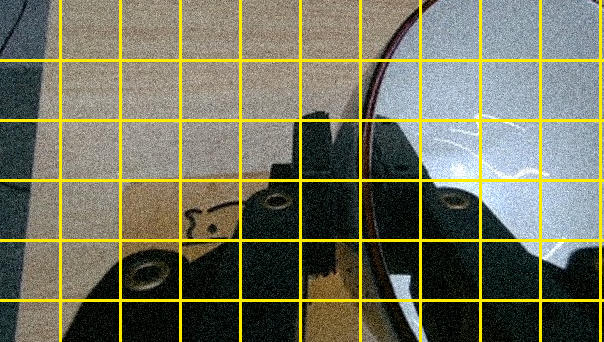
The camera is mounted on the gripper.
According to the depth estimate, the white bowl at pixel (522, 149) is 0.169m from the camera.
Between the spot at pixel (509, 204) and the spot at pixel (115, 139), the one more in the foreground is the spot at pixel (509, 204).
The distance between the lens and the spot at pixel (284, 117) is 0.282m.
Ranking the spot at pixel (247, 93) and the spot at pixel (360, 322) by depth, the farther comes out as the spot at pixel (247, 93).
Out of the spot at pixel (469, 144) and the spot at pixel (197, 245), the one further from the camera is the spot at pixel (197, 245).
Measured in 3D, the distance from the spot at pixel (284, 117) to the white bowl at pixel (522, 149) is 0.165m.
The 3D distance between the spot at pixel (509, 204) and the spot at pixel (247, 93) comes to 0.194m.
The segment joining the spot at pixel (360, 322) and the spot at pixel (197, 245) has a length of 0.114m.
